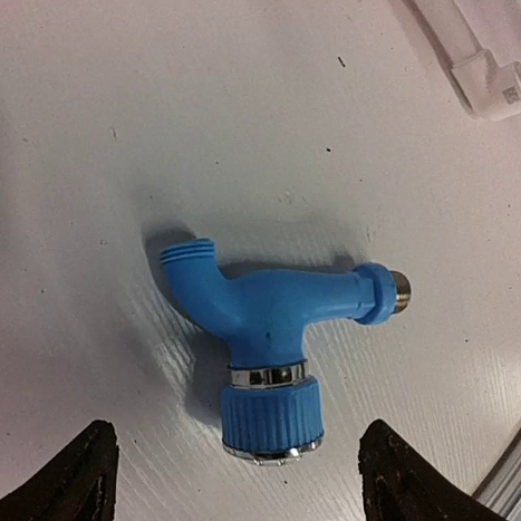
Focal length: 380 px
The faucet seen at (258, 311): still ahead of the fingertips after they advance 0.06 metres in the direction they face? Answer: No
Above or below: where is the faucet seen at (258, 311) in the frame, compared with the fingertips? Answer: Above
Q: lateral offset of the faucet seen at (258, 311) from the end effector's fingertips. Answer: Right by 0.005 metres
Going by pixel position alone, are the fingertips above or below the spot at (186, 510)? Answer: Above
